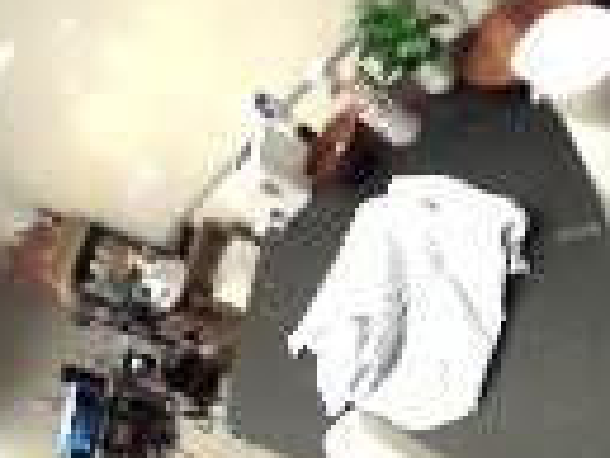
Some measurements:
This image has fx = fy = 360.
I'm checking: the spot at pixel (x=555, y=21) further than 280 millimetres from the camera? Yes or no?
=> no
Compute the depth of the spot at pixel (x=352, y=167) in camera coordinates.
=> 74.2 centimetres
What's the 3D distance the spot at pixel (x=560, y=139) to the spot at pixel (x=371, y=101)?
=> 34.3 centimetres
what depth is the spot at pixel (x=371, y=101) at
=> 62.6 centimetres
